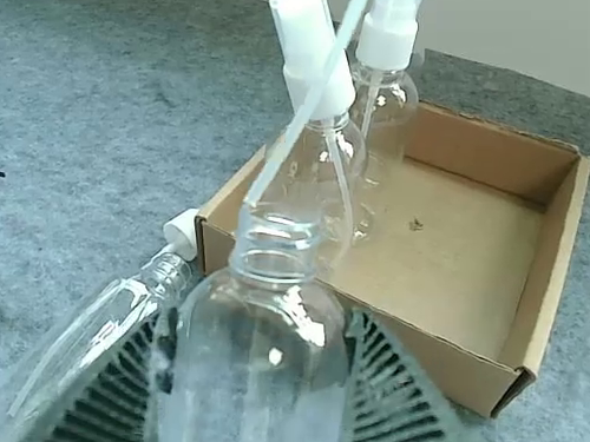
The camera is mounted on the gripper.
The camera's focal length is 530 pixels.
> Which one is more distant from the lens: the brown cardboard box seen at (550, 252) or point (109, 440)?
the brown cardboard box seen at (550, 252)
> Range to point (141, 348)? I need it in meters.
approximately 0.107 meters
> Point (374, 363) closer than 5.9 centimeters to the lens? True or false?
false
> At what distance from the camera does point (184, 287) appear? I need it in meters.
approximately 0.252 meters
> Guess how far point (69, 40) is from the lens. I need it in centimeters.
approximately 43.2 centimeters
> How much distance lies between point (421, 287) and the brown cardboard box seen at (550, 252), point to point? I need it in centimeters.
approximately 6.1 centimeters
